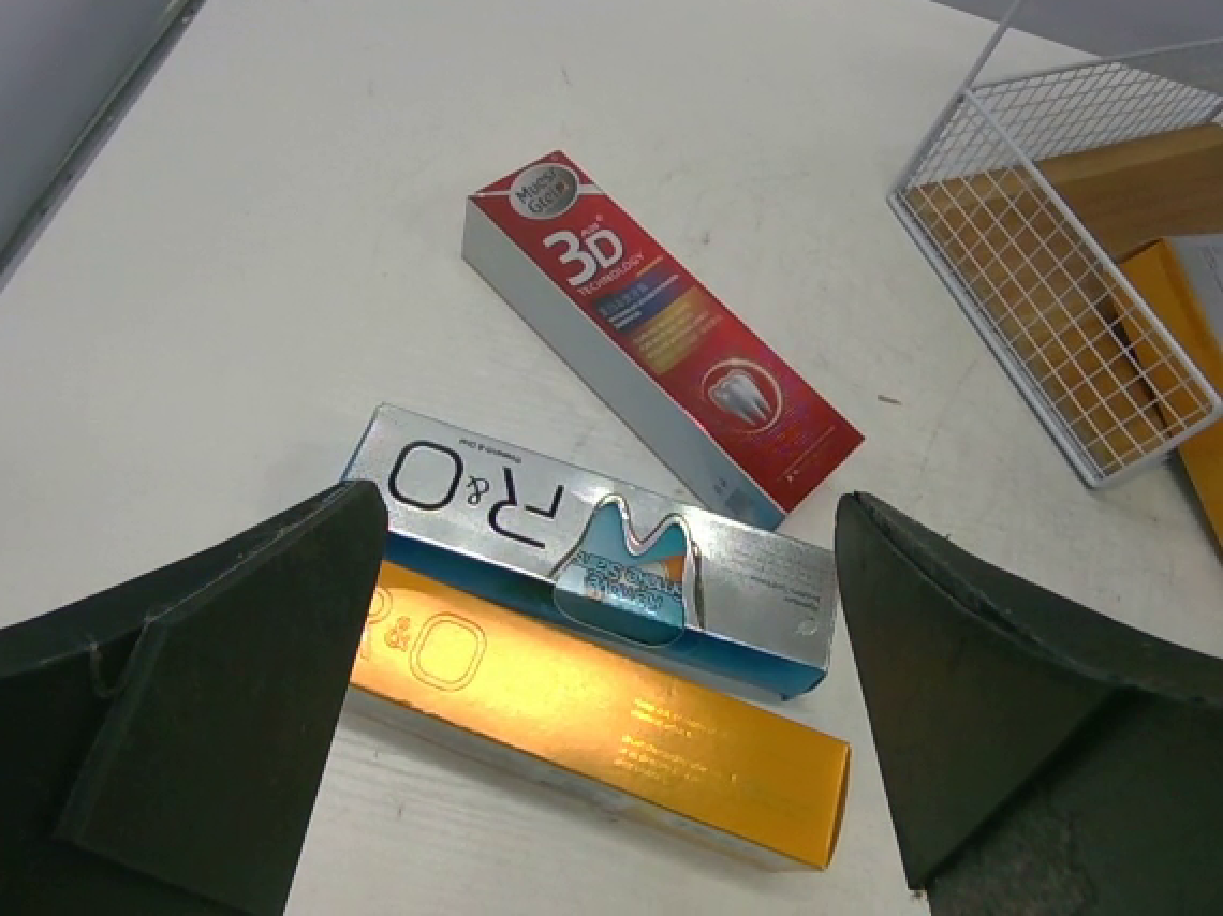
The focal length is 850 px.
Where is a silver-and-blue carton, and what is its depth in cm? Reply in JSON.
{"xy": [569, 545], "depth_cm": 30.0}
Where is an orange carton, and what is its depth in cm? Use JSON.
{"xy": [670, 754], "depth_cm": 26.4}
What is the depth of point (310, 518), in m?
0.121
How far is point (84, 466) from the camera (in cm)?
31.4
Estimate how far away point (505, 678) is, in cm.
26.5
